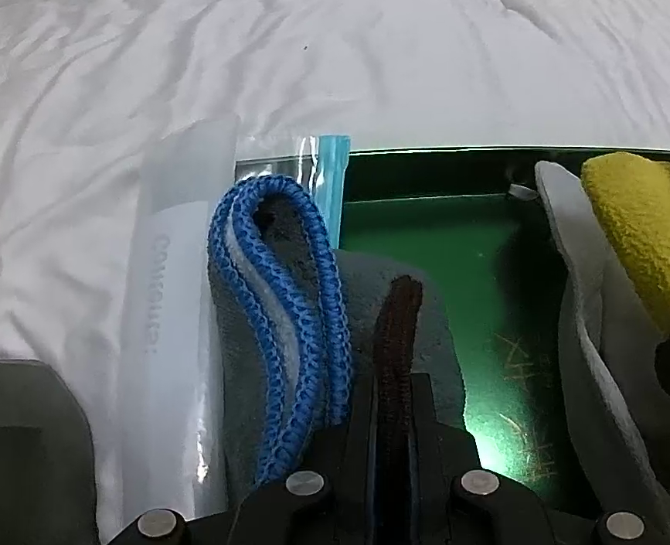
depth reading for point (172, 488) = 0.127 m
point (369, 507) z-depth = 0.075 m
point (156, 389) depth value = 0.143 m
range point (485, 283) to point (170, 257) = 0.132 m
